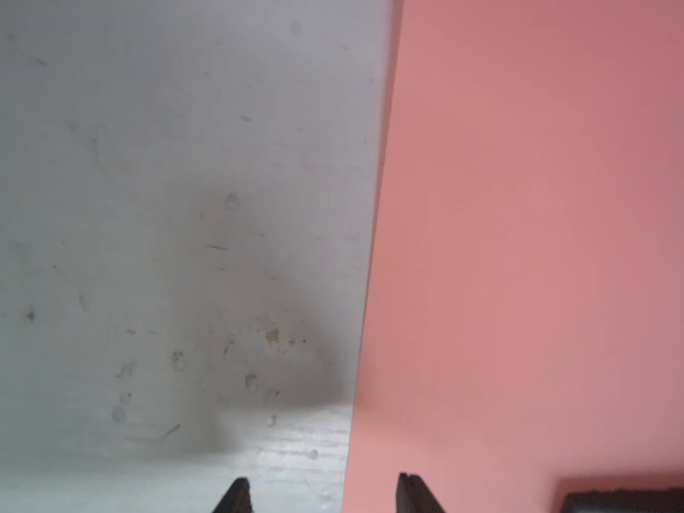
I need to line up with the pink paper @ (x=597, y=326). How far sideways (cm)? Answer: 9.3 cm to the right
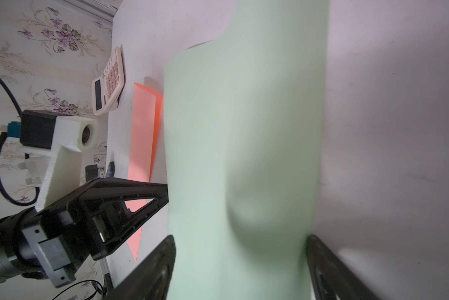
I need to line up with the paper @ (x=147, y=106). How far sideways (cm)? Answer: 14.7 cm to the left
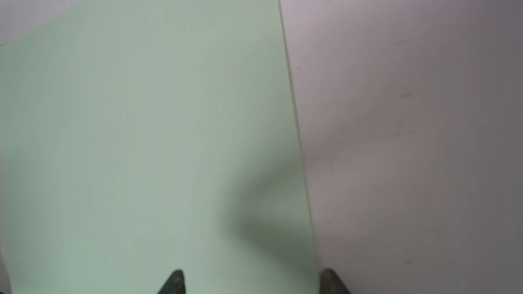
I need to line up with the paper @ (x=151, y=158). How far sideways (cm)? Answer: 4.4 cm to the left
